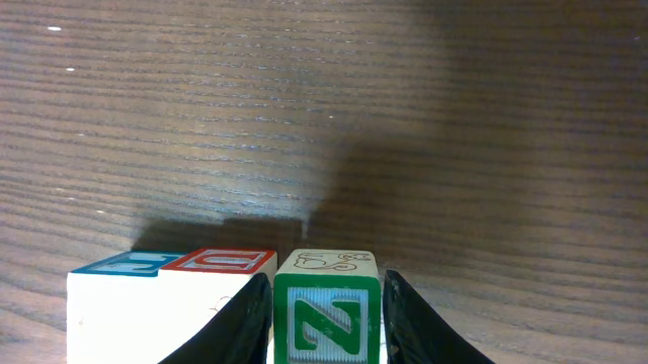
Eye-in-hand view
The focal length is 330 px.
### In the camera on the hand, the green-edged block is how much up or down from the gripper center line, in millimetres? A rough figure will do. Return JSON. Use signs: + is up.
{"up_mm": 13}

### lateral offset of the green-edged block from the gripper fingers, in millimetres? A rough figure will do. Return JSON. Positive means right.
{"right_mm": 2}

